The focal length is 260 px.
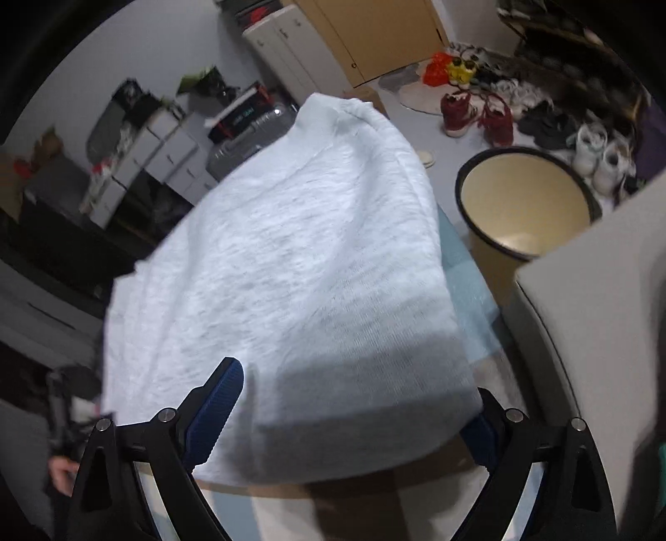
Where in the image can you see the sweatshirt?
(291, 258)

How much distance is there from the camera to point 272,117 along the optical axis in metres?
0.834

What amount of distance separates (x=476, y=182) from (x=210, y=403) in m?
0.470

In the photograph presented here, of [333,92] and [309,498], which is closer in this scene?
[309,498]

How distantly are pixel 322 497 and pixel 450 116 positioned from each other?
1.035 meters

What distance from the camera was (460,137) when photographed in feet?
2.496

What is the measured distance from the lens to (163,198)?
128.9cm

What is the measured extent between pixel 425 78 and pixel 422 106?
1.012 feet

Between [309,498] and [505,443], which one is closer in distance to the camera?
[505,443]

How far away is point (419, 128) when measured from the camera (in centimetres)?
87.7

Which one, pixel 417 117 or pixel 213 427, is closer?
pixel 213 427

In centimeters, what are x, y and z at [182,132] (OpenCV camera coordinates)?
(-76.9, -76.4, 92.5)

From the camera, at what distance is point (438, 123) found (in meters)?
0.843

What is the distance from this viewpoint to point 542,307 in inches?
3.86

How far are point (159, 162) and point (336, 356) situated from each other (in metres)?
1.468

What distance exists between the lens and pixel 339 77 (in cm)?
88.0

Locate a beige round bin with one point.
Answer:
(524, 207)

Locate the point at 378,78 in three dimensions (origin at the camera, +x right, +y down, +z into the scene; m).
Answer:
(0.254, -1.379, 1.283)

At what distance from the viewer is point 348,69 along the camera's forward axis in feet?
3.949

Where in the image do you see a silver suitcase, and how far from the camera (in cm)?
(246, 133), 85.5 cm
